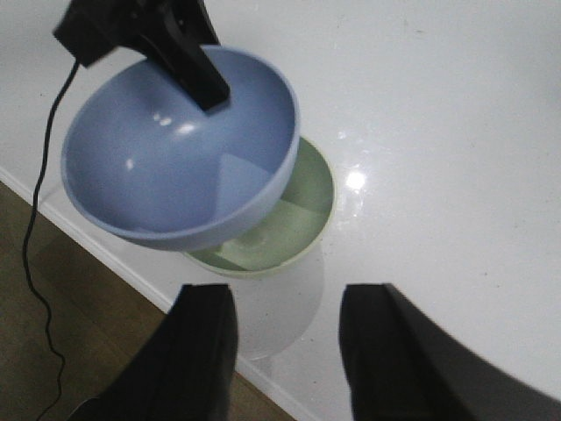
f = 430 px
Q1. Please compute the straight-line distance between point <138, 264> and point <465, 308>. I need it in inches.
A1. about 10.4 inches

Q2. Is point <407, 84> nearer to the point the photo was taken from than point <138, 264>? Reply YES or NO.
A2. NO

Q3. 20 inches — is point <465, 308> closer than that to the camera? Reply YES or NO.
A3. YES

